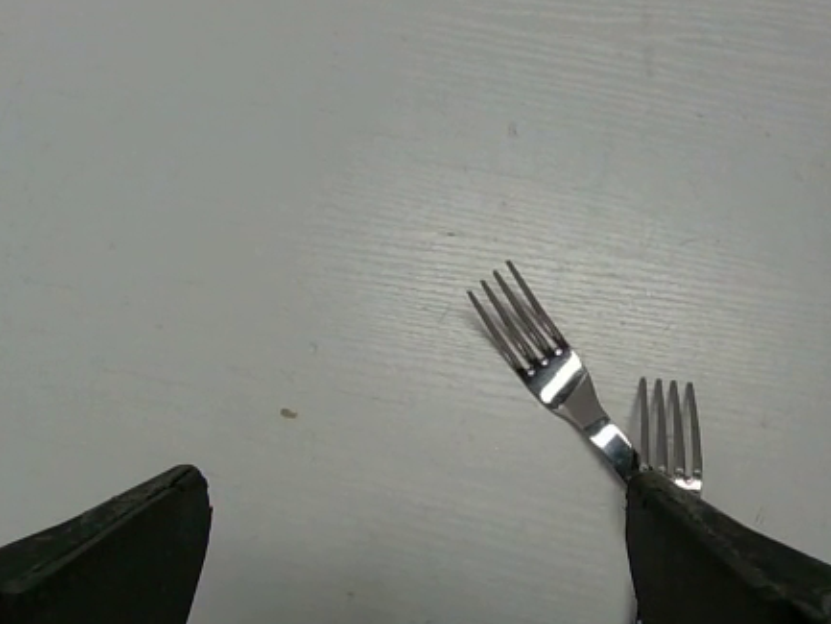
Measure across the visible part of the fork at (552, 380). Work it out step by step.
Actual size ≈ 2.4 cm
Opposite edges: (534, 394), (581, 361)
Size in pixels = √((581 − 534)² + (394 − 361)²) = 57 px
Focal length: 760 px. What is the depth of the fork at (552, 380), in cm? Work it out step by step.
Depth = focal length × actual size ÷ size in pixels = 760 × 2.4 ÷ 57 = 32.0 cm
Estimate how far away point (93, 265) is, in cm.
32.4
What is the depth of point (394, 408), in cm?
31.5
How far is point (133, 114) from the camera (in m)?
0.326
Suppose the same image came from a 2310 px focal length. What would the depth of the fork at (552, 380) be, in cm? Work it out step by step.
Depth = focal length × actual size ÷ size in pixels = 2310 × 2.4 ÷ 57 = 97.3 cm
